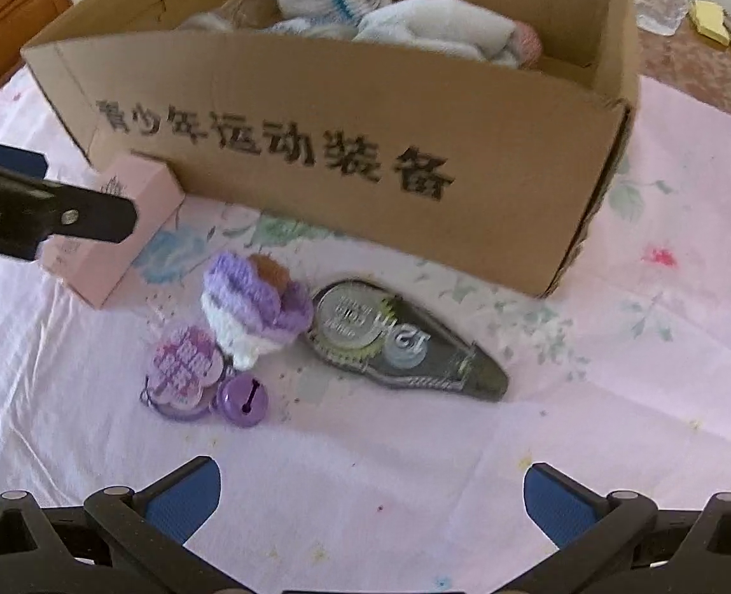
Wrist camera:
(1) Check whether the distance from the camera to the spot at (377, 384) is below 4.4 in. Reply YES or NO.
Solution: NO
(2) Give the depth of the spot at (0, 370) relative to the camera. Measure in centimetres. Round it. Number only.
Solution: 20
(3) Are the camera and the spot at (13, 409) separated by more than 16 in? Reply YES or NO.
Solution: NO
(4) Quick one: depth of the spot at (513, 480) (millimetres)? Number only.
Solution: 160
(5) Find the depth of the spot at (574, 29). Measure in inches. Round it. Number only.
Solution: 11
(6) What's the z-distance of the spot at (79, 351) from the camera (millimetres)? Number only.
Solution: 204
